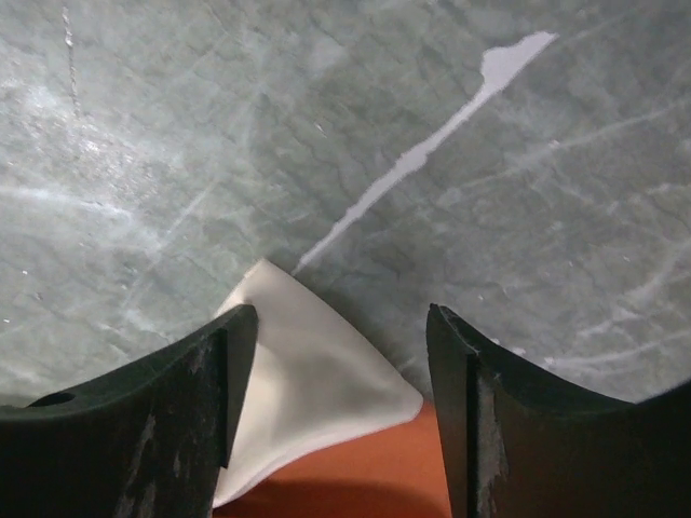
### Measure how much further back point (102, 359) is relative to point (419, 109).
~2.8 cm

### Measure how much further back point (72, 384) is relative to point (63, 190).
~2.8 cm

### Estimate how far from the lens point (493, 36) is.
~12.3 cm

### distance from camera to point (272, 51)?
~12.2 cm

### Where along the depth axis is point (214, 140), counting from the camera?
~13.1 cm

